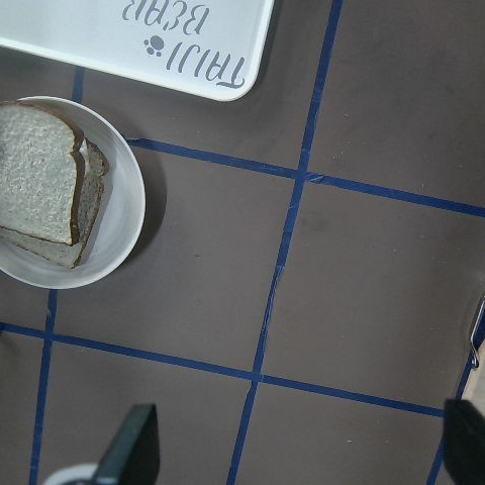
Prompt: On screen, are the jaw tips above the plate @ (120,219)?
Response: no

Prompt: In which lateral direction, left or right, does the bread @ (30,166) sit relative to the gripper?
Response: left

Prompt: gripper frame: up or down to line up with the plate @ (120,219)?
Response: up

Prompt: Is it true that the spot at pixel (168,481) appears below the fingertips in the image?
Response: yes

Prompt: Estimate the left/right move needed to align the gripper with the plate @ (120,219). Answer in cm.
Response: left 16.6 cm

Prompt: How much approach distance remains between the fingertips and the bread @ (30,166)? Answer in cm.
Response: around 30.8 cm

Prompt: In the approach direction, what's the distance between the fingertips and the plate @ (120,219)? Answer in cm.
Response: around 35.2 cm

